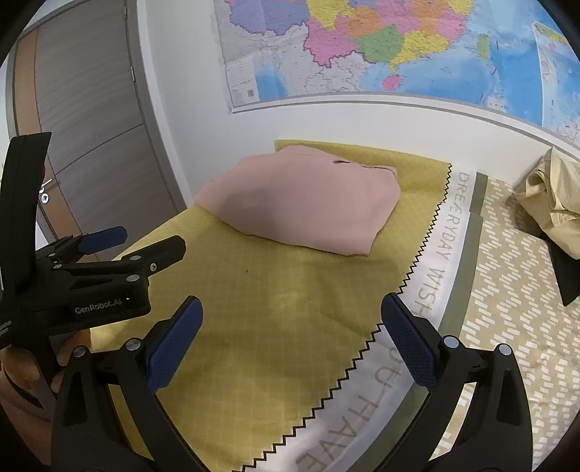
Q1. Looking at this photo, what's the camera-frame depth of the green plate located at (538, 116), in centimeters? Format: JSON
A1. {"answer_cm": null}

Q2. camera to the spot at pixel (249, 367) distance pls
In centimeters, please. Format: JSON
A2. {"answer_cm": 13.2}

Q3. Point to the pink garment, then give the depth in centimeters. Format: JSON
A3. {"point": [305, 203], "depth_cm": 25.4}

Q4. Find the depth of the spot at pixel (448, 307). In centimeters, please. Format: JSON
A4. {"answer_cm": 13.5}

